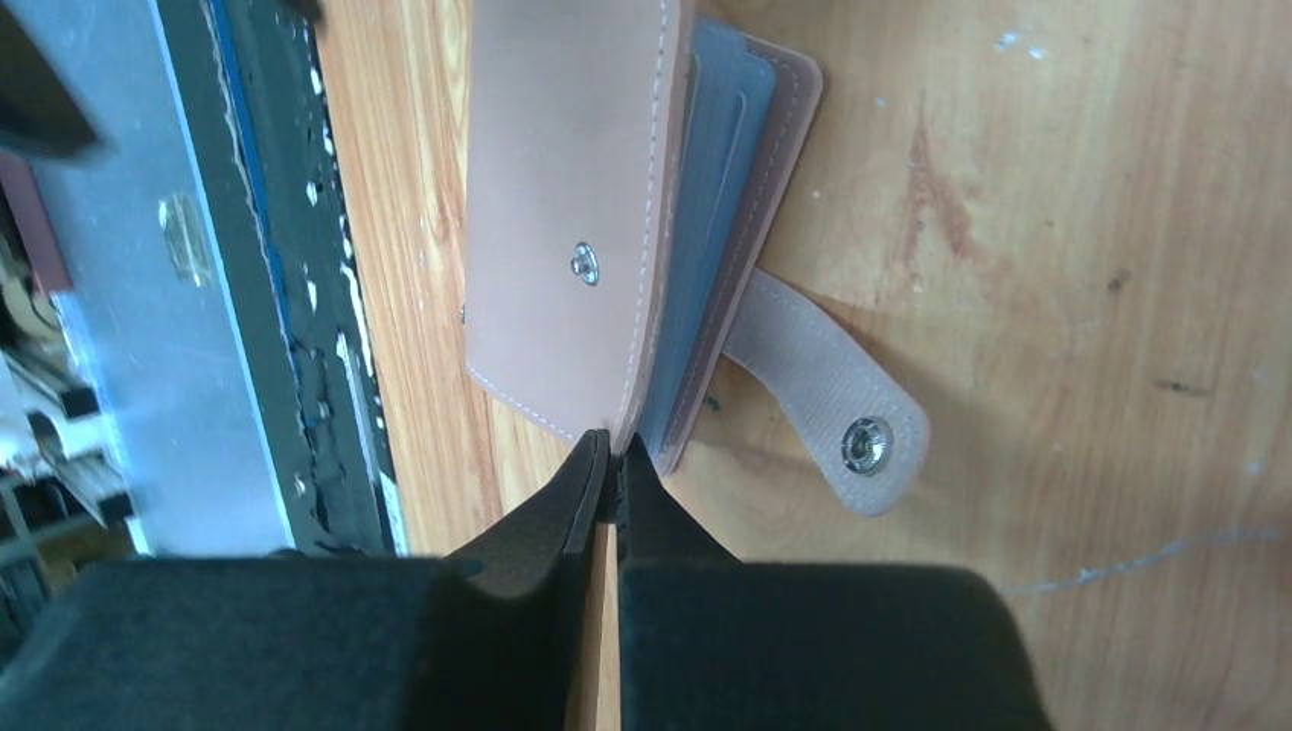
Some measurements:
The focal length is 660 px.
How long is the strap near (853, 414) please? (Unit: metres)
0.051m
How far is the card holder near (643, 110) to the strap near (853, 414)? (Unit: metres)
0.072m
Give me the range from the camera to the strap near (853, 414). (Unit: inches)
5.1in
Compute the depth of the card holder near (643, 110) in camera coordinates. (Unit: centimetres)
12.6cm
